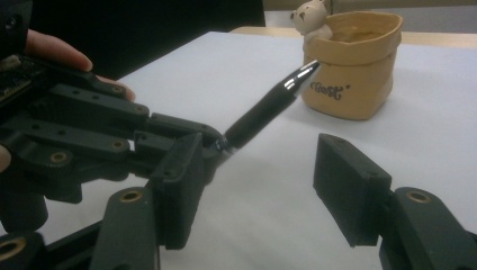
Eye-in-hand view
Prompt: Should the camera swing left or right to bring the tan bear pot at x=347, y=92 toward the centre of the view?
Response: Right.

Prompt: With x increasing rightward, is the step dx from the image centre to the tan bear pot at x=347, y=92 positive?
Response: Yes.

